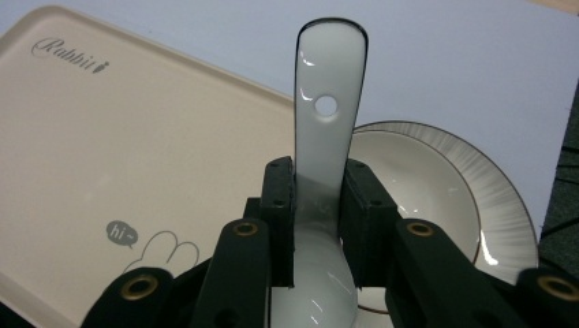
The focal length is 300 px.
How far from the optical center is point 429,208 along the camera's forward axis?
0.212m

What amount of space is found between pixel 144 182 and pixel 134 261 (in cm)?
7.0

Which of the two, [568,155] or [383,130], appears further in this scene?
[568,155]

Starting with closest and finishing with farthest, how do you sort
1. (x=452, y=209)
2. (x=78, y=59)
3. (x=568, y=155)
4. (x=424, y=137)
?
(x=452, y=209) < (x=424, y=137) < (x=78, y=59) < (x=568, y=155)

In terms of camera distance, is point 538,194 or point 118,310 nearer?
point 118,310

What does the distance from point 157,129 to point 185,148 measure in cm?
3.7

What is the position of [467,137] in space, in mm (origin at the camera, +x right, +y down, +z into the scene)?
(166, -24, 275)

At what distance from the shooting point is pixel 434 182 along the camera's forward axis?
0.674ft

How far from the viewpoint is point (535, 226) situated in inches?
9.62

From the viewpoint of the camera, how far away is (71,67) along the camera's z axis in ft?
1.076

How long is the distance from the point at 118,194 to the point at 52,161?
8.1 centimetres

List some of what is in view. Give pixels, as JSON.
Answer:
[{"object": "white ceramic spoon", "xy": [329, 82]}]

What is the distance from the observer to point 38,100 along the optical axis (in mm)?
315

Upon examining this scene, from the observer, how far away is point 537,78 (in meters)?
0.293

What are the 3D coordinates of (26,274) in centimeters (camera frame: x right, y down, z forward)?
(-22.2, 9.3, 25.0)

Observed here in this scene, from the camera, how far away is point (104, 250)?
25.3 centimetres

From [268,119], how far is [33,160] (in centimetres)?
23.4

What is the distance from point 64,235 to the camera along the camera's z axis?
260mm
